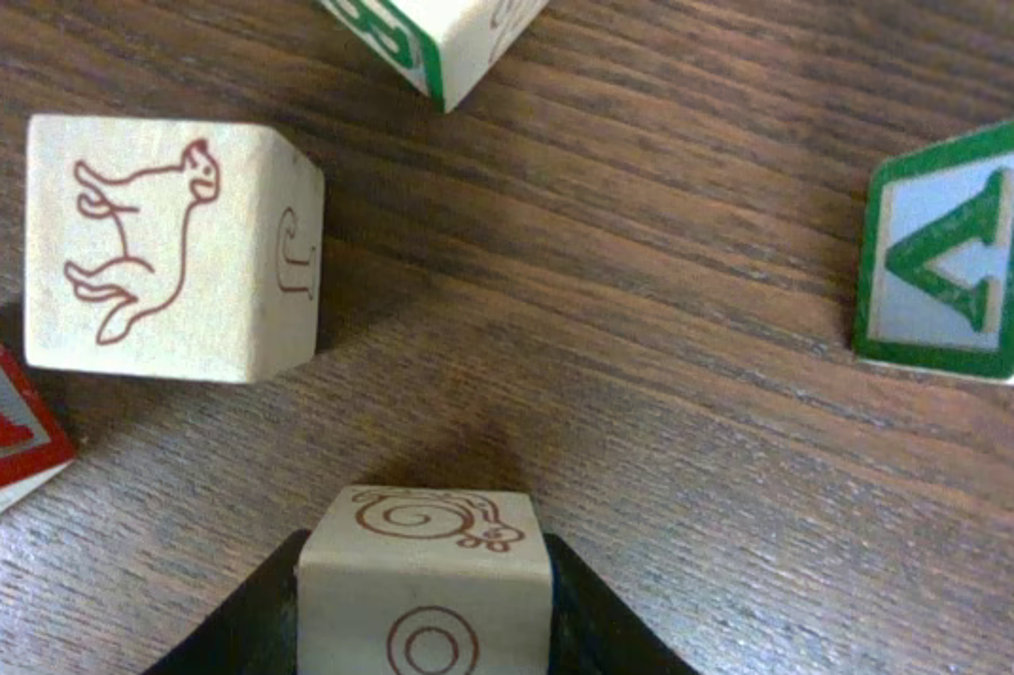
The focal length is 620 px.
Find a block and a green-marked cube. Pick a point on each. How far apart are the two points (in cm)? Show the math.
Block: pixel (173, 254), depth ≈ 7.1 cm
Green-marked cube: pixel (946, 258), depth ≈ 7.6 cm
Difference in the image plane ≈ 9.5 cm
Depth difference = 7.6 − 7.1 = 0.5 cm
Total distance = √(difference in the image plane² + depth difference²) = √(9.5² + 0.5²) = 9.5 cm
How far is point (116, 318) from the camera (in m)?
0.07
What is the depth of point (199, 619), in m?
0.11
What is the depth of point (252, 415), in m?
0.10
